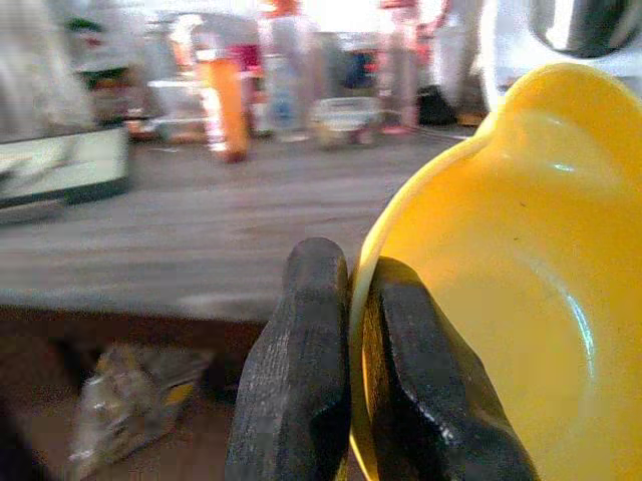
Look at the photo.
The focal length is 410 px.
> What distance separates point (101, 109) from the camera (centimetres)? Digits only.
85.5
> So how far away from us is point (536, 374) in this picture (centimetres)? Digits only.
13.5
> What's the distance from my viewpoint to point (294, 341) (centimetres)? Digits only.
6.3
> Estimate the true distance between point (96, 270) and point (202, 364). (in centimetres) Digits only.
65.3
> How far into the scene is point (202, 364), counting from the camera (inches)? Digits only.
37.9
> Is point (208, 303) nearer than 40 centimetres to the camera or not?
yes
